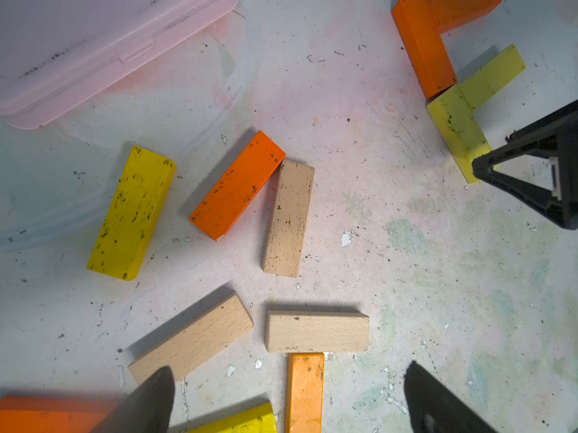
Seen from the camera, the spot at pixel (158, 178) lies at a depth of 18.1 centimetres.
The z-distance from the camera to the spot at pixel (397, 210) is 23.6 centimetres.
In this photo, of the spot at pixel (194, 259) and the spot at pixel (520, 344), the one closer to the camera is the spot at pixel (194, 259).
